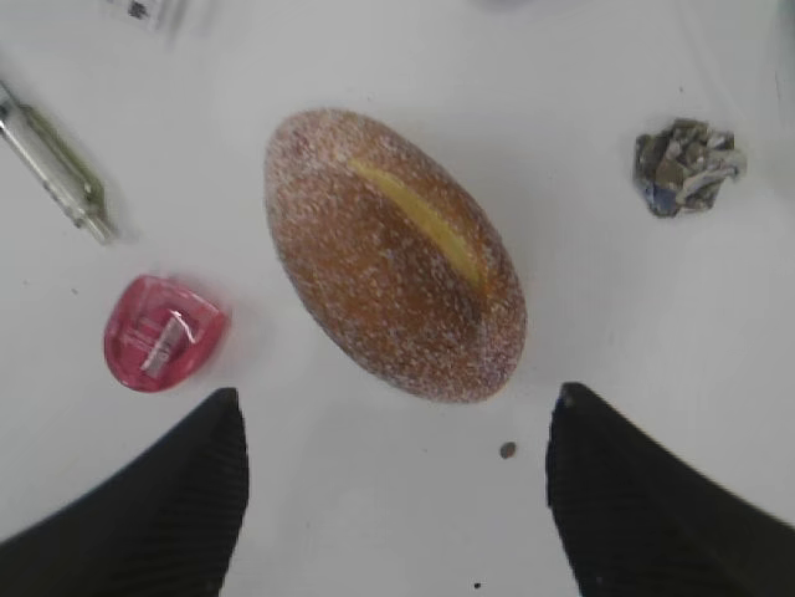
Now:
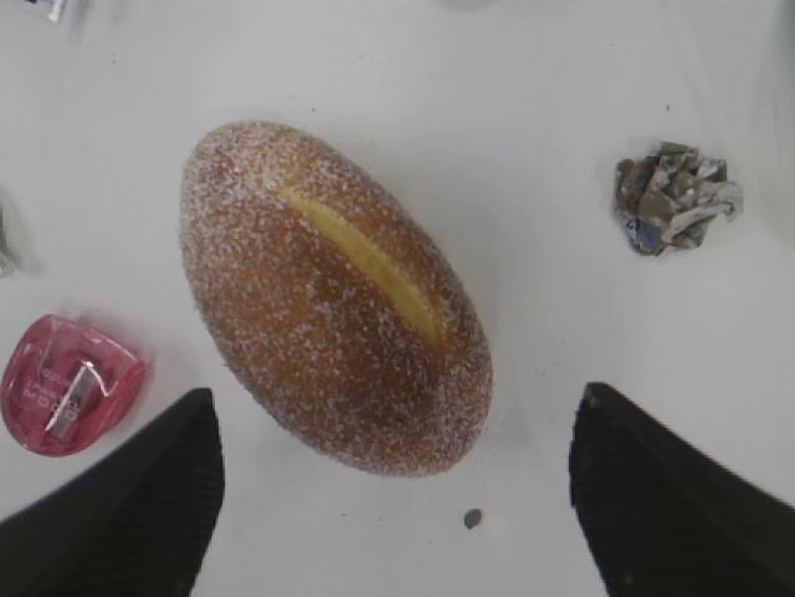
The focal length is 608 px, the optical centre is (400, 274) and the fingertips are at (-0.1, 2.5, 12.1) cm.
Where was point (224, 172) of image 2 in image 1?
[301, 149]
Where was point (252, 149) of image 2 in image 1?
[324, 130]
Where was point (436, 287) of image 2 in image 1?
[480, 237]
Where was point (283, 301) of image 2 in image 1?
[354, 249]
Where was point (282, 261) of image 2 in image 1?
[353, 217]
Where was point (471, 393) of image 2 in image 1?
[508, 329]
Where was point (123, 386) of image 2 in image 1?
[207, 334]
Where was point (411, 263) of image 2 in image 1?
[459, 217]
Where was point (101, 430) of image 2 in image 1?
[188, 371]
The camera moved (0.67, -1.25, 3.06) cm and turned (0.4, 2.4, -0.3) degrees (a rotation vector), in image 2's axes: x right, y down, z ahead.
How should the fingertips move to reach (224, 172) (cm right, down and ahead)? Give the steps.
Same point in image 1: (301, 149)
Lens distortion: small
Corrected for the turn = (301, 149) rotated by (-0.4, -2.4, 0.3) degrees = (275, 152)
Disparity in x = 275 − 224 = 51 px
Pixels from centre = 275 − 400 = -125 px
Depth = (focal length × move right − pixels from centre × move ahead) ÷ disparity = (608 × 0.67 − (-125) × 3.06) ÷ 51 = (407.36 − (-382.5)) ÷ 51 = 789.86 ÷ 51 = 15.5 cm
Right of the camera = (x − centre x) × depth ÷ focal length = (224 − 400) × 15.5 ÷ 608 = -4.5 cm
Down from the camera = (y − centre y) × depth ÷ focal length = (172 − 274) × 15.5 ÷ 608 = -2.6 cm
Offset = (right, down, depth) − fingertips = (-4.5, -2.6, 15.5) − (-0.1, 2.5, 12.1) = (-4.4, -5.1, 3.4) cm
Between the fingers? no
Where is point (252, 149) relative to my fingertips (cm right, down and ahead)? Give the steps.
Same point in image 1: (324, 130)
Lens distortion: small
Corrected for the turn = (324, 130) rotated by (-0.4, -2.4, 0.3) degrees = (299, 133)
Disparity in x = 299 − 252 = 47 px
Pixels from centre = 299 − 400 = -101 px
Depth = (focal length × move right − pixels from centre × move ahead) ÷ disparity = (608 × 0.67 − (-101) × 3.06) ÷ 47 = (407.36 − (-309.06)) ÷ 47 = 716.42 ÷ 47 = 15.2 cm
Right of the camera = (x − centre x) × depth ÷ focal length = (252 − 400) × 15.2 ÷ 608 = -3.7 cm
Down from the camera = (y − centre y) × depth ÷ focal length = (149 − 274) × 15.2 ÷ 608 = -3.1 cm
Offset = (right, down, depth) − fingertips = (-3.7, -3.1, 15.2) − (-0.1, 2.5, 12.1) = (-3.6, -5.6, 3.1) cm
Between the fingers? no
